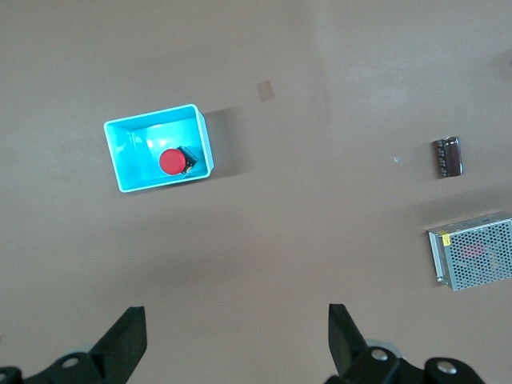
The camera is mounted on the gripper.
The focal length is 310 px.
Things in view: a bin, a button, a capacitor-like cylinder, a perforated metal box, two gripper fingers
> What advance is still needed to bring the fingertips level with the button located at (171, 162)?
Approximately 29.9 cm.
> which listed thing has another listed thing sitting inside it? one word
bin
> In the wrist-mounted camera's picture, how far above or below the tool's aim does the button located at (171, 162) appear?
Up by 8.5 cm.
> how far is the button located at (171, 162) off the gripper centerline, left or right?
Left by 11.8 cm.
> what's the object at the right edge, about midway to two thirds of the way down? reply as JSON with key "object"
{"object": "metal box with a perforated cover"}
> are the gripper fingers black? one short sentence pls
Yes, the gripper fingers are black.
